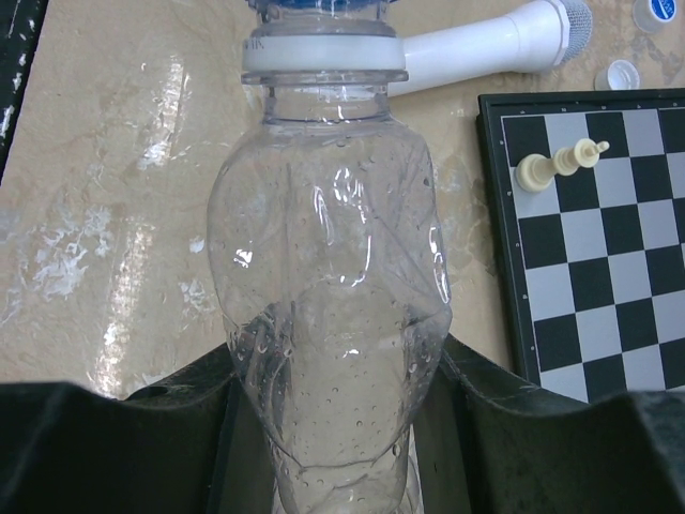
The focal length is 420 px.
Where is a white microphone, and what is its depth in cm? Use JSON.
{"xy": [546, 32], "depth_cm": 27.3}
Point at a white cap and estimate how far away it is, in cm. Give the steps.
Position in the image: (622, 75)
Edges: (596, 75), (638, 74)
Apparent size = √((638 - 596)² + (75 - 74)²) = 42 px
Actual size ≈ 3.2 cm
Distance = focal length × actual size / apparent size = 420 × 3.2 / 42 = 32.0 cm
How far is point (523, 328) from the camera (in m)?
0.28
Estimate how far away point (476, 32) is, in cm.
27.0
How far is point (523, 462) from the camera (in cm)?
5.3
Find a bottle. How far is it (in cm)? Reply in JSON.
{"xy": [326, 254], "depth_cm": 7.2}
